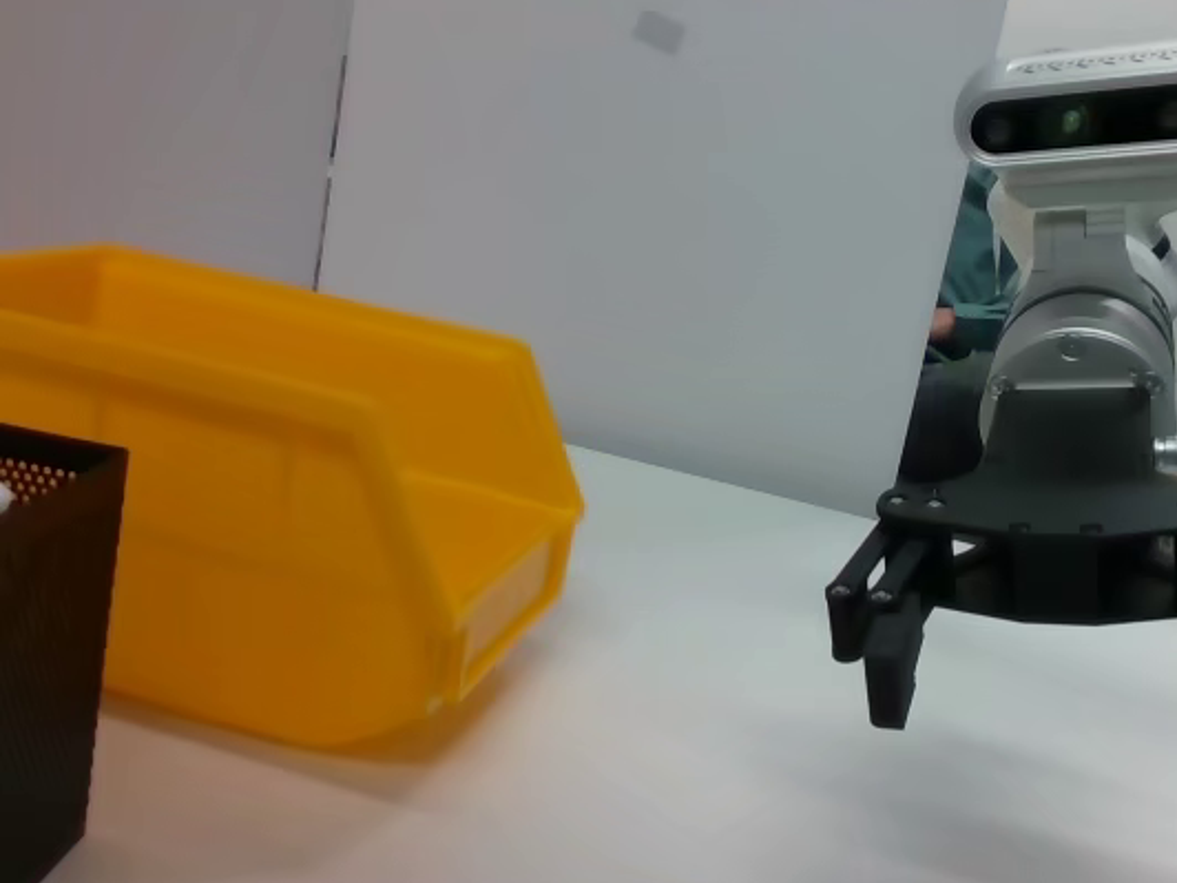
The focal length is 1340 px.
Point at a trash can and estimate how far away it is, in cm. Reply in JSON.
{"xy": [268, 512], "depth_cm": 41.0}
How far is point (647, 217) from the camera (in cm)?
87.2
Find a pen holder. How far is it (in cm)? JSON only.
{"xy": [40, 645], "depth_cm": 31.4}
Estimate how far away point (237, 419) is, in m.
0.404
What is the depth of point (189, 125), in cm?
73.4
